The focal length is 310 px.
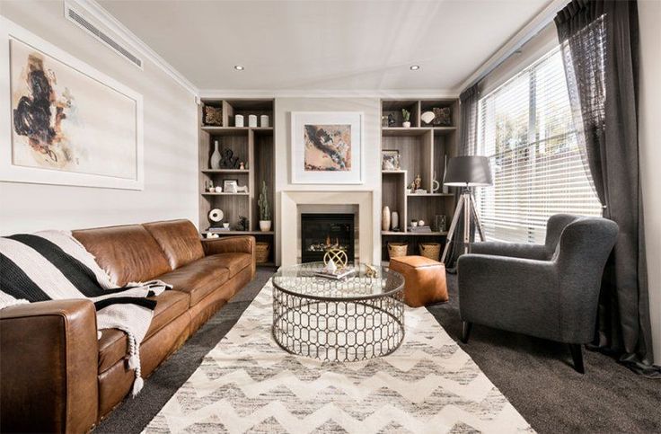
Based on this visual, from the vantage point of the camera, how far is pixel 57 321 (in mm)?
1098

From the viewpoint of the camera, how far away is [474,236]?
4074 mm

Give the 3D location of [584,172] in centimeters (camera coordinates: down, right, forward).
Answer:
(-34, 193, 236)

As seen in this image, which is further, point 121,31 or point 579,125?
point 121,31

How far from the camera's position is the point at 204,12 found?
8.57 feet

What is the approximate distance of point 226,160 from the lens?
4.70m

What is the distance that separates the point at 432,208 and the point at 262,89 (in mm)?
3146

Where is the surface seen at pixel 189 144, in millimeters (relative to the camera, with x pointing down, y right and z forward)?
(-997, -1938, 4246)

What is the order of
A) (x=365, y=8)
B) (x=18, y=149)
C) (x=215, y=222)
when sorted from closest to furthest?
(x=18, y=149)
(x=365, y=8)
(x=215, y=222)

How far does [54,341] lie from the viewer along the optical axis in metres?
1.10

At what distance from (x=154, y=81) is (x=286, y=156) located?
1818 mm

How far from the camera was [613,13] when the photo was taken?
1964mm

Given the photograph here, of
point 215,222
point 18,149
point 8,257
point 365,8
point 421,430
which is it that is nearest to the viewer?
point 421,430

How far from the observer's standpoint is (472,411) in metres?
1.40

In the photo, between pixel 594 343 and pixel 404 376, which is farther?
pixel 594 343

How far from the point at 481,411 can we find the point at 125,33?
12.9 ft

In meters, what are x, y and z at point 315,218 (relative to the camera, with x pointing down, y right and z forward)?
(0.03, -0.22, 4.70)

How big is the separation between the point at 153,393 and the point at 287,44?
10.2ft

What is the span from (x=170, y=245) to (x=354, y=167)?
2621mm

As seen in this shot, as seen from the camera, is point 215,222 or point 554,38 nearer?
point 554,38

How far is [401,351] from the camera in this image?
6.44ft

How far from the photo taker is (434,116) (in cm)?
462

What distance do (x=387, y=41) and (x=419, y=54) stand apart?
1.57ft
